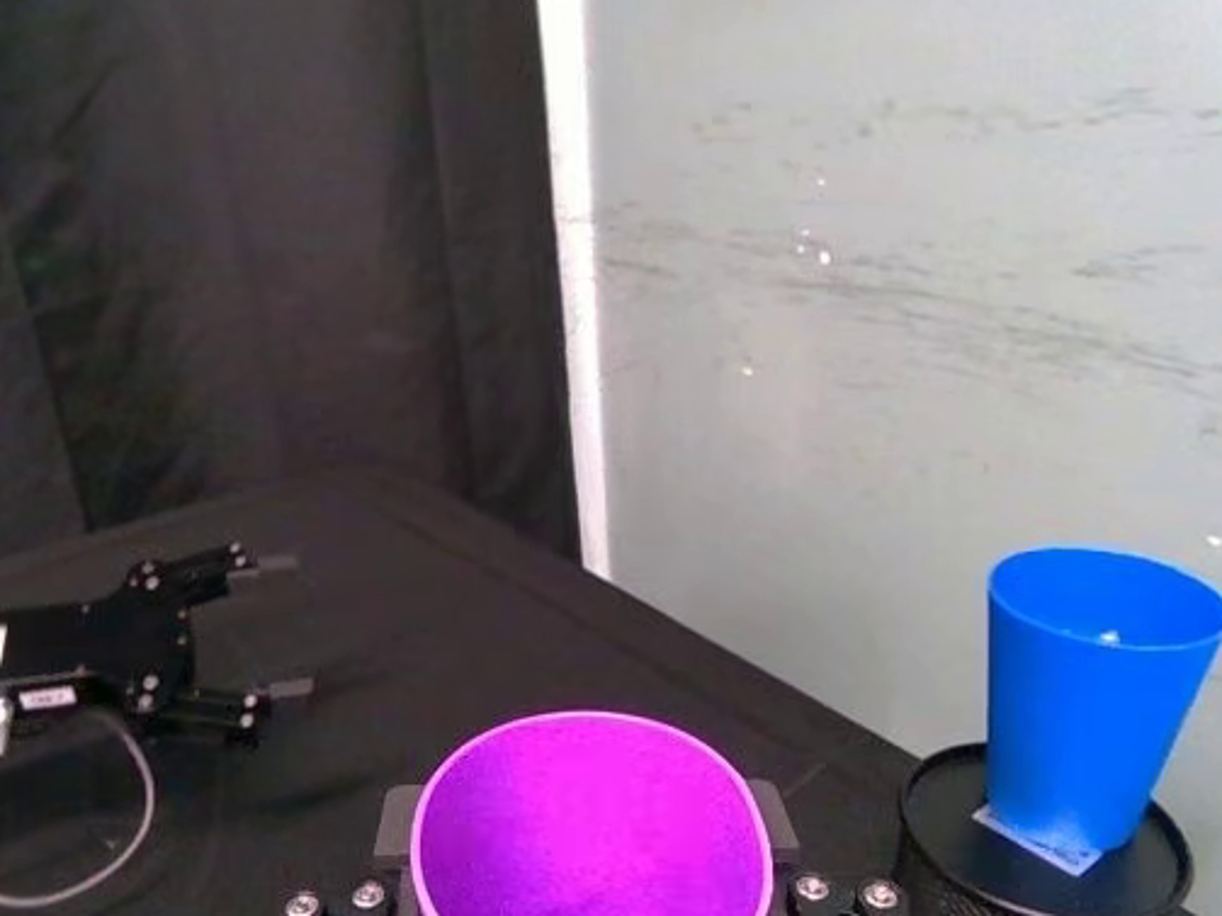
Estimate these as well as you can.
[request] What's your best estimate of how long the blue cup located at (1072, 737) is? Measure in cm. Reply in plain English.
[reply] In real life, the blue cup located at (1072, 737) is about 9.2 centimetres long.
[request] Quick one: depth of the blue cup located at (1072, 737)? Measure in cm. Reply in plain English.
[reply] In this image, the depth of the blue cup located at (1072, 737) is roughly 27.6 centimetres.
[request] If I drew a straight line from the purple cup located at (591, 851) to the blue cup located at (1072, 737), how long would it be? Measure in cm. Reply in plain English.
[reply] Measured point to point, the purple cup located at (591, 851) and the blue cup located at (1072, 737) are 18.5 centimetres apart.
